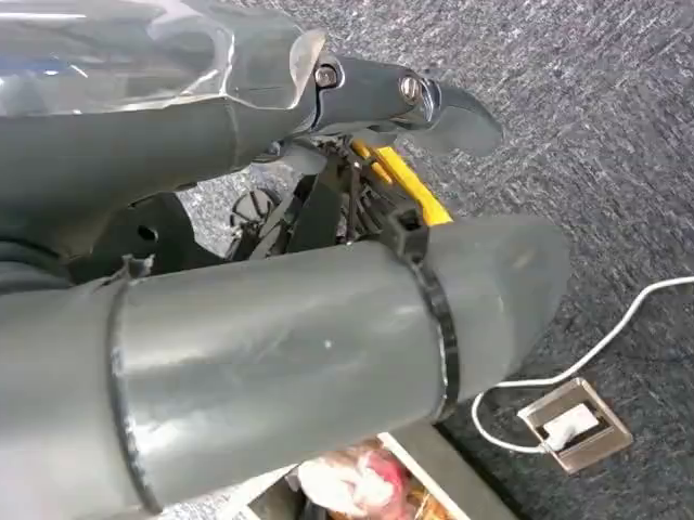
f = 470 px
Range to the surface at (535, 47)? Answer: 541 millimeters
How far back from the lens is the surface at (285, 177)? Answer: 732 millimeters
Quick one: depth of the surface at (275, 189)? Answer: 741 millimeters
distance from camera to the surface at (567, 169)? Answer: 555 millimeters
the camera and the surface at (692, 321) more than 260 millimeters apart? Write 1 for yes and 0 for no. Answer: 1
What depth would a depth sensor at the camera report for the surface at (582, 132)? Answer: 539 millimeters
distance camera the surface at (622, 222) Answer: 541 millimeters
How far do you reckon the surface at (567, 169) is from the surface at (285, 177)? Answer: 408 millimeters
